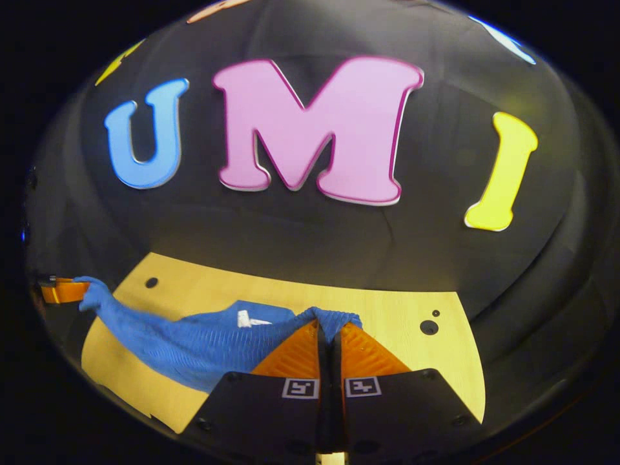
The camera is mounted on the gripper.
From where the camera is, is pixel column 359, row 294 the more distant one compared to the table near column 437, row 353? yes
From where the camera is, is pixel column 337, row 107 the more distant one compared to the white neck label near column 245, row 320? no
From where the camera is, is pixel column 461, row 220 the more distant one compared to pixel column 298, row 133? yes
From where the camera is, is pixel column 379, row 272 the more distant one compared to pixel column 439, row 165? yes
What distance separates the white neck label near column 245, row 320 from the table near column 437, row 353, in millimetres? roughly 489 mm
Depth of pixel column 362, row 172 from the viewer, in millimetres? Around 336 mm.
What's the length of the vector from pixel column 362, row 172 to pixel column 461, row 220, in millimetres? ~255 mm
